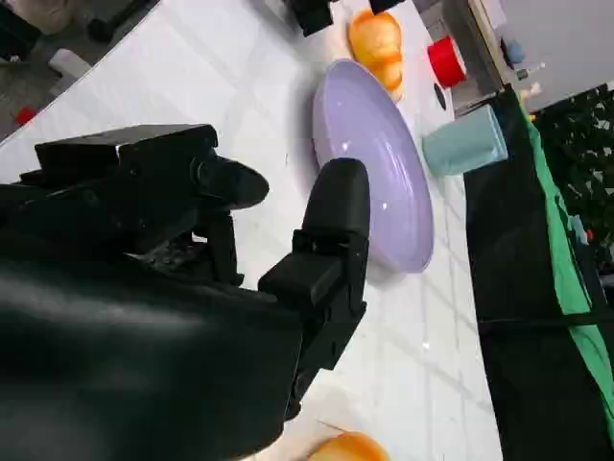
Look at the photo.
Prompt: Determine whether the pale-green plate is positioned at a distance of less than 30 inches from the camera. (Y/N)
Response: Can't see any pale-green plate

Prompt: Please report the distance between the lens and the surface at column 602, row 152. Give it in inches.
Response: 124.8 inches

